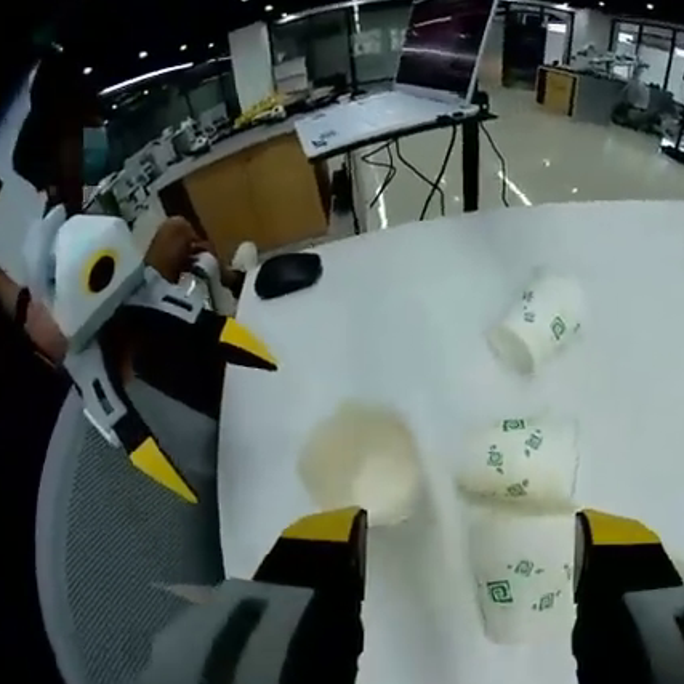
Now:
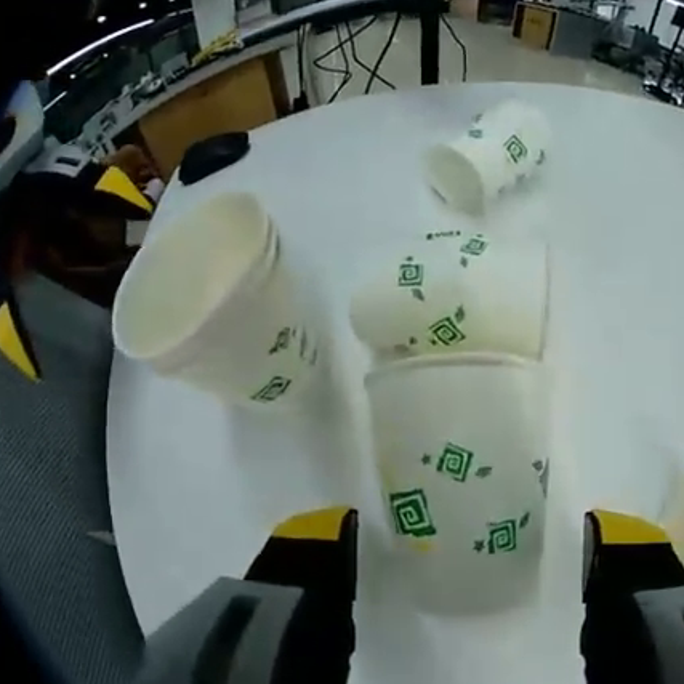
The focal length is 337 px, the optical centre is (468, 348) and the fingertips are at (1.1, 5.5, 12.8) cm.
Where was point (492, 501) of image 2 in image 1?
[543, 585]
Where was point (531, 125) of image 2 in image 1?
[570, 300]
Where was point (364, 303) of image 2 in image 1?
[465, 474]
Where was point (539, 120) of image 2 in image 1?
[576, 293]
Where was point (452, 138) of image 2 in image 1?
[508, 310]
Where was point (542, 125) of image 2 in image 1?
[578, 296]
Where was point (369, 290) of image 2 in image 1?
[468, 467]
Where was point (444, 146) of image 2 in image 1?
[504, 326]
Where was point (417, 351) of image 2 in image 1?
[496, 499]
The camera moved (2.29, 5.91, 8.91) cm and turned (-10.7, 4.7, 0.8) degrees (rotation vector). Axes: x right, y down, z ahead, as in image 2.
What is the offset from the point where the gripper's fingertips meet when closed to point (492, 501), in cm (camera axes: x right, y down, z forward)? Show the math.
Same point in image 1: (543, 585)
Lens distortion: too large to triangulate
Depth ≈ 9.6 cm
Right of the camera ≈ 0.8 cm
Down from the camera ≈ 4.7 cm
From the fingertips = (right, down, depth) - fingertips = (0.8, 4.7, 9.6) - (1.1, 5.5, 12.8) = (-0.3, -0.8, -3.2) cm
Between the fingers? maybe
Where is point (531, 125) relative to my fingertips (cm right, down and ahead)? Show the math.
Same point in image 1: (570, 300)
Lens distortion: too large to triangulate
Depth ≈ 19.8 cm
Right of the camera ≈ 4.4 cm
Down from the camera ≈ -15.8 cm
From the fingertips = (right, down, depth) - fingertips = (4.4, -15.8, 19.8) - (1.1, 5.5, 12.8) = (3.3, -21.3, 7.0) cm
Between the fingers? no
